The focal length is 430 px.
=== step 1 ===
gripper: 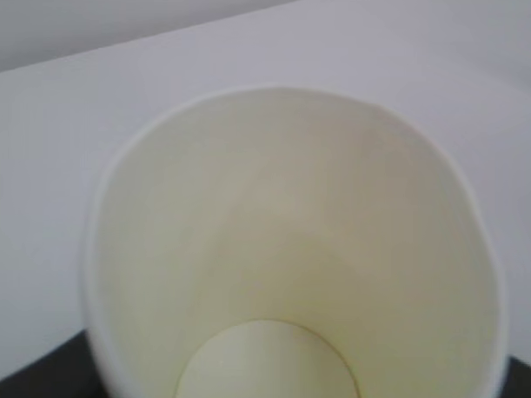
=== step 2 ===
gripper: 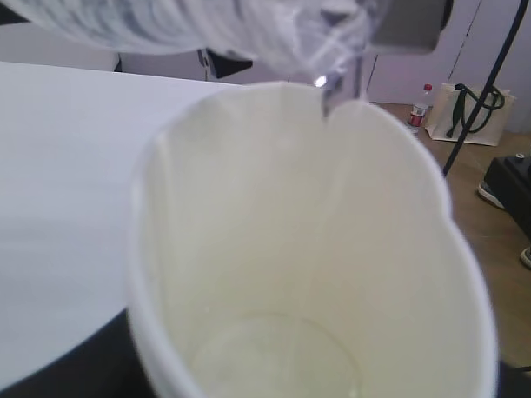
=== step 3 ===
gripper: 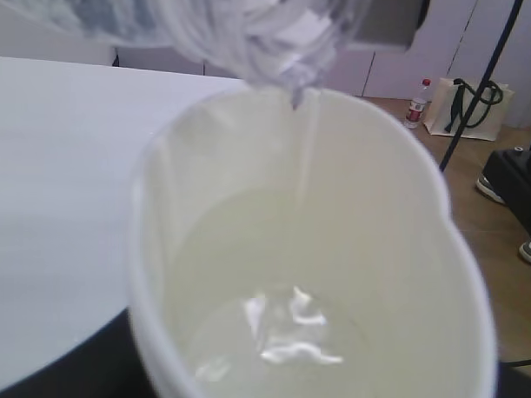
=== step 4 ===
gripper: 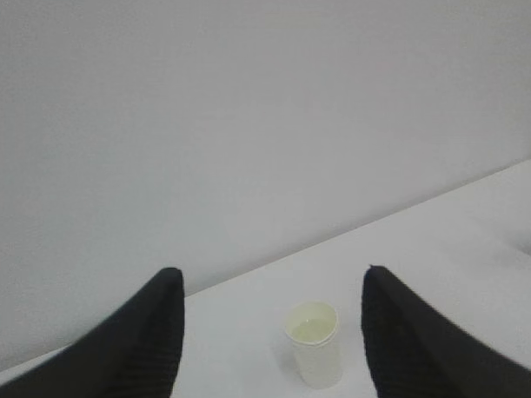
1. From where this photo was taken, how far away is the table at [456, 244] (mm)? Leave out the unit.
736
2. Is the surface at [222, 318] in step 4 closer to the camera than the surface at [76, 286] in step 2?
No
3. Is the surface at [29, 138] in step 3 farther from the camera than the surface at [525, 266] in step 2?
No
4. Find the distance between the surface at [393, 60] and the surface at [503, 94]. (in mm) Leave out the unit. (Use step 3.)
526
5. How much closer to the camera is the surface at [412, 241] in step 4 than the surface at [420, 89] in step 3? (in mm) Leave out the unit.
1339
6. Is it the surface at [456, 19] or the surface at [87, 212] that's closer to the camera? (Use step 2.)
surface at [87, 212]
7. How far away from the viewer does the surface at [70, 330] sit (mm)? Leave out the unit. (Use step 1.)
155
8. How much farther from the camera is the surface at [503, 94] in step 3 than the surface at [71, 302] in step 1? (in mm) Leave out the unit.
1842
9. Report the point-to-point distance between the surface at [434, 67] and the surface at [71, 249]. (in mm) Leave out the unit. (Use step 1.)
284
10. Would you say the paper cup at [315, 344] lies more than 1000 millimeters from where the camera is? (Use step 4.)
No
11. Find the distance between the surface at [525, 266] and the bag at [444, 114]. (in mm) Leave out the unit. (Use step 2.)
832
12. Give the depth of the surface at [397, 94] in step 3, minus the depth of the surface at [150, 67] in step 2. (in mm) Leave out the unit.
294
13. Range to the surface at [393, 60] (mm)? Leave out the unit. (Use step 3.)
2104
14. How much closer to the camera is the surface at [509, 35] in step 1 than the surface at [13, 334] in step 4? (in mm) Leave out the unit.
322
